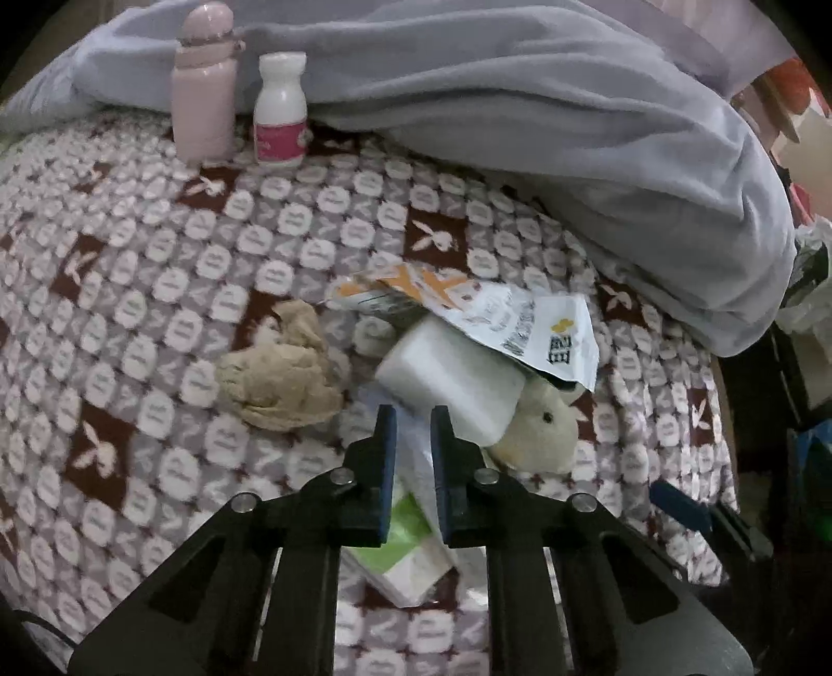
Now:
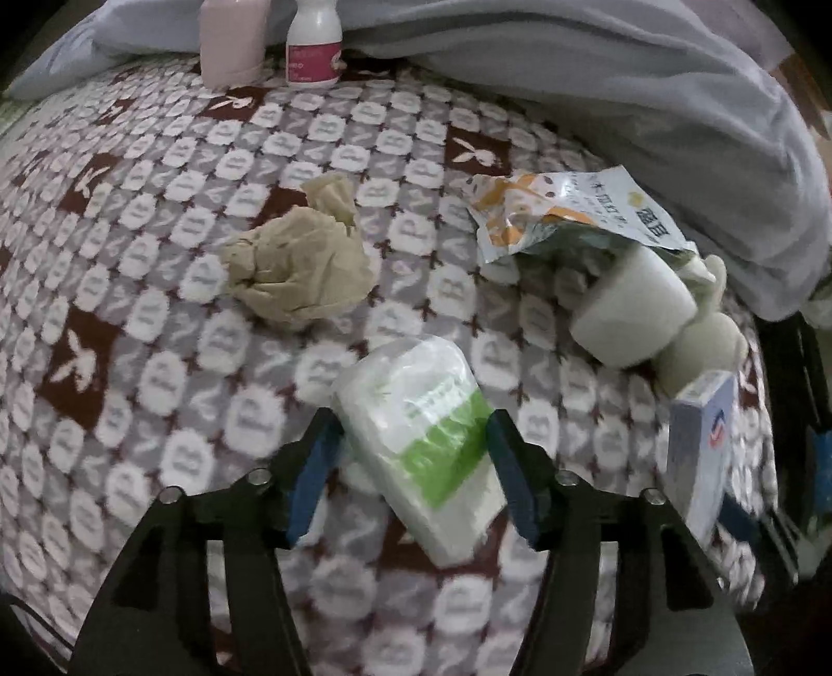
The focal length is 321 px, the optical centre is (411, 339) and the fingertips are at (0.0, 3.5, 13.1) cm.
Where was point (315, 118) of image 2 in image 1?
[283, 209]
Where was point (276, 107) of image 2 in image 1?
[247, 196]
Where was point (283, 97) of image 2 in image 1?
[252, 183]
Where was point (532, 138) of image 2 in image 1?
[489, 210]
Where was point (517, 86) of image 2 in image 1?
[474, 162]
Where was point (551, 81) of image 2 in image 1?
[508, 158]
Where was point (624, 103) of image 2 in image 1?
[580, 177]
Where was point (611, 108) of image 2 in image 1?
[568, 179]
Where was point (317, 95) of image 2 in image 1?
[285, 180]
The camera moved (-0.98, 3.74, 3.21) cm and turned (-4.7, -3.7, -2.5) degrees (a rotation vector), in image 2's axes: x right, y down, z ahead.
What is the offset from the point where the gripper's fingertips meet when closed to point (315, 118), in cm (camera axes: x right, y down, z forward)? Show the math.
Same point in image 1: (283, 209)
Lens distortion: too large to triangulate
Depth ~ 18.6 cm
Right of the camera ~ -7.0 cm
Down from the camera ~ -16.1 cm
Offset = (right, down, depth) - fingertips = (-7.0, -16.1, 18.6) - (0.0, 3.5, 13.1) = (-7.0, -19.6, 5.5) cm
Between the fingers? no
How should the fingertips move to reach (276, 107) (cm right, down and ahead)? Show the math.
Same point in image 1: (247, 196)
Lens distortion: too large to triangulate
Depth ~ 18.2 cm
Right of the camera ~ -10.3 cm
Down from the camera ~ -17.7 cm
Offset = (right, down, depth) - fingertips = (-10.3, -17.7, 18.2) - (0.0, 3.5, 13.1) = (-10.3, -21.2, 5.1) cm
Between the fingers? no
